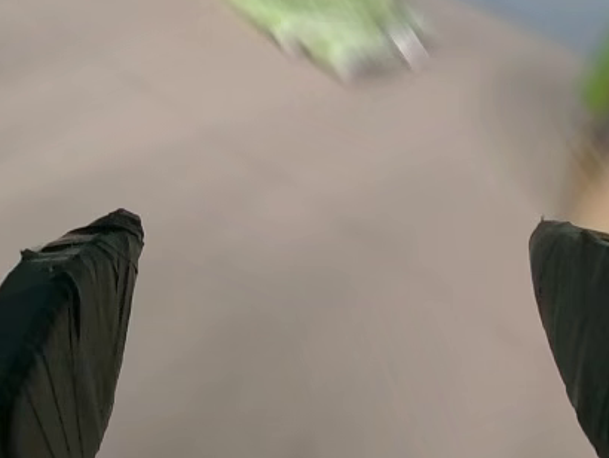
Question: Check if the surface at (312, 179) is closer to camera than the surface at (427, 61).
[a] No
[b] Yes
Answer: [b]

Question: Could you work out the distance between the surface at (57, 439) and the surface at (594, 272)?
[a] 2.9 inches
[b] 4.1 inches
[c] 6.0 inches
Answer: [a]

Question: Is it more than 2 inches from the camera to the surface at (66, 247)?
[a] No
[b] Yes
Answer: [b]

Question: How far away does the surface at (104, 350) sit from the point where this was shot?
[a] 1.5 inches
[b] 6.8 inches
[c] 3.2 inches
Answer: [c]

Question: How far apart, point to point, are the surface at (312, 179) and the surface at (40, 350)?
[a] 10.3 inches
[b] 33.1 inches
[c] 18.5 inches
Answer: [a]

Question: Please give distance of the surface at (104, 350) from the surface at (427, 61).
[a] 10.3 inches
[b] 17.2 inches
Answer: [b]

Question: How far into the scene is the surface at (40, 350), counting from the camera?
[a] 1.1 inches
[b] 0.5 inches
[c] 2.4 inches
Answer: [c]

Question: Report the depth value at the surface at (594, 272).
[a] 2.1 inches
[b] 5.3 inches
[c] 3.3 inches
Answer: [c]

